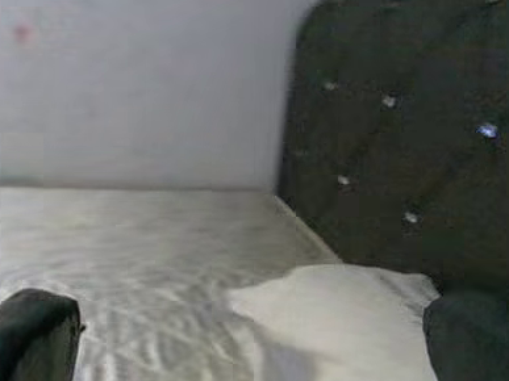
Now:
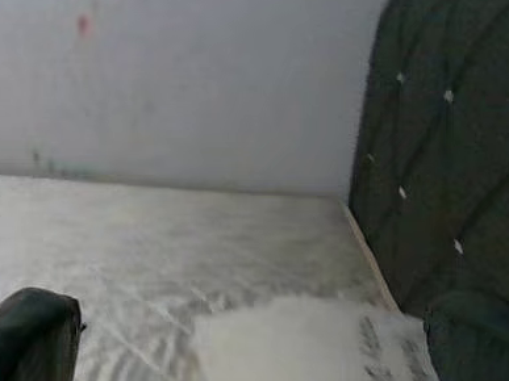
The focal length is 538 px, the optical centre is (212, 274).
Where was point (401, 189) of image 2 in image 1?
[342, 178]
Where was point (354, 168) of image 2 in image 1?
[280, 163]
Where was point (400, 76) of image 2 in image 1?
[329, 85]
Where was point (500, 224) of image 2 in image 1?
[455, 197]
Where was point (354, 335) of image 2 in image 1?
[380, 286]
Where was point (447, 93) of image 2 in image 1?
[386, 99]
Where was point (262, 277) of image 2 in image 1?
[238, 261]
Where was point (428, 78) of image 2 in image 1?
[363, 87]
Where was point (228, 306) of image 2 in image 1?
[222, 287]
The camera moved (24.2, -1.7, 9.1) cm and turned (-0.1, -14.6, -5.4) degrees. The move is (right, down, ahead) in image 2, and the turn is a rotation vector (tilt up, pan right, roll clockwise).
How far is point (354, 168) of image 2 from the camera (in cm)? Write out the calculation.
Match in image 1: (280, 163)
Lens distortion: small
With the camera's turn undone = (280, 163) rotated by (0.1, 14.6, 5.4) degrees = (438, 168)
Shift in x = 438 - 354 = 84 px
Pixels from centre = 438 - 212 = 226 px
Depth = (focal length · move right - pixels from centre · move ahead) / shift = (538 · 24.2 - 226 · 9.1) / 84 = (13019.6 - 2056.6) / 84 = 10963 / 84 = 130.5 cm
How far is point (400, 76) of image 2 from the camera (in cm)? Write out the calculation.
Match in image 1: (329, 85)
Lens distortion: small
With the camera's turn undone = (329, 85) rotated by (0.1, 14.6, 5.4) degrees = (505, 85)
Shift in x = 505 - 400 = 105 px
Pixels from centre = 505 - 212 = 293 px
Depth = (focal length · move right - pixels from centre · move ahead) / shift = (538 · 24.2 - 293 · 9.1) / 105 = (13019.6 - 2666.3) / 105 = 10353.3 / 105 = 98.6 cm
